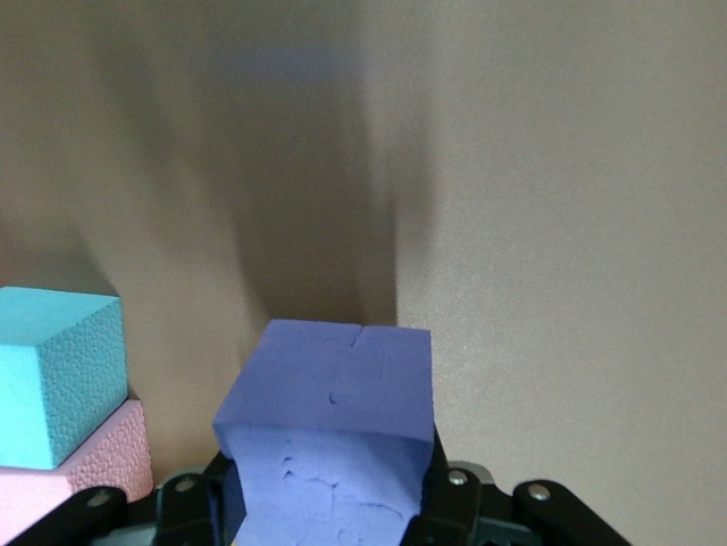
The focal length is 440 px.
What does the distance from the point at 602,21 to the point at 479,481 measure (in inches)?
7.63

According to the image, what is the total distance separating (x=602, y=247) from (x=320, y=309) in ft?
0.472

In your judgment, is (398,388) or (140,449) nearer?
(398,388)

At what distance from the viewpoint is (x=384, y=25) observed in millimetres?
191

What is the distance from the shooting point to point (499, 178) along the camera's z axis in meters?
0.207

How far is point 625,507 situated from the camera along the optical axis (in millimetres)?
257

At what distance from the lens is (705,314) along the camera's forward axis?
0.223 meters

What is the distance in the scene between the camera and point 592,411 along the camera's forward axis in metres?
0.240

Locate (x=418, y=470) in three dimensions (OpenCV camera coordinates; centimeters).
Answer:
(1.4, 5.3, 11.9)

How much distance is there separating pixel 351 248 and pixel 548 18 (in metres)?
0.134

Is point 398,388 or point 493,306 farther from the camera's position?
point 493,306

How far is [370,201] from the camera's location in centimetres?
21.2

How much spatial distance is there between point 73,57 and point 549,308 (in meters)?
0.256

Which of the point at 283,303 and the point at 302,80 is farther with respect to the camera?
the point at 283,303

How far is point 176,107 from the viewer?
20.2 cm

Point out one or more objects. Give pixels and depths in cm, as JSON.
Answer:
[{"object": "light blue block", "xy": [56, 381], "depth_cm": 18.8}, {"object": "purple block", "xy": [329, 427], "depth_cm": 11.9}]

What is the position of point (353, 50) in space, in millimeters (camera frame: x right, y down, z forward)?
(-5, -99, 194)

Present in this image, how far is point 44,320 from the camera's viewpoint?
19.8 centimetres
